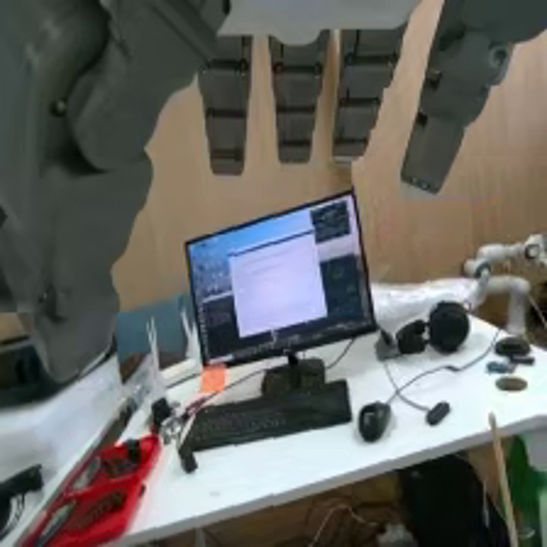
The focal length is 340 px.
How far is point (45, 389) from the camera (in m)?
0.983
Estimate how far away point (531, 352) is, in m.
0.838
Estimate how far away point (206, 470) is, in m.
0.774
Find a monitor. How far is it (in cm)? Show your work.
Position in the image: (284, 279)
Edge pixels: (194, 304), (364, 261)
Size in the image = √((364 - 194)² + (304 - 261)²) = 175 px
True size ≈ 53.3 cm
Distance = focal length · true size / size in the image = 340 · 53.3 / 175 = 103.6 cm
